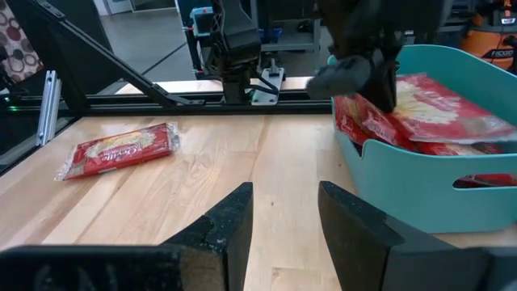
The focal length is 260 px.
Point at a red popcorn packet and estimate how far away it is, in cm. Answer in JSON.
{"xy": [111, 153], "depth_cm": 42.5}
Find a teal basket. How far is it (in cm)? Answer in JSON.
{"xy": [405, 179], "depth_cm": 22.5}
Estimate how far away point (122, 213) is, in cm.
33.5
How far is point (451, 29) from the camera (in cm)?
224.3
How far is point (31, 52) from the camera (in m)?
2.109
